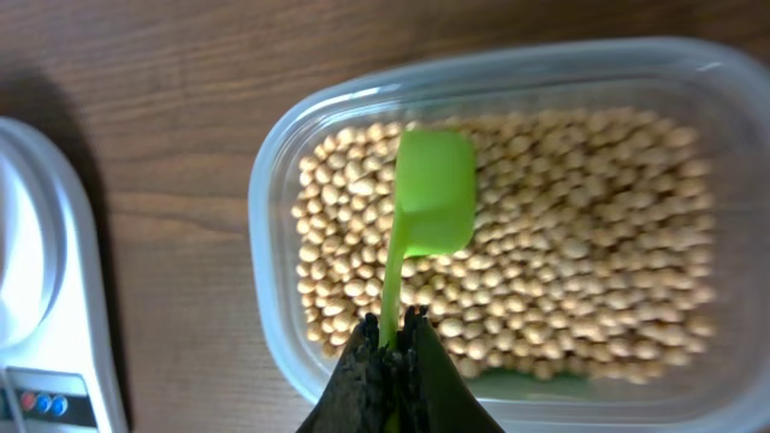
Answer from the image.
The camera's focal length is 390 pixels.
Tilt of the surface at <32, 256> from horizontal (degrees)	11
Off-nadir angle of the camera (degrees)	15
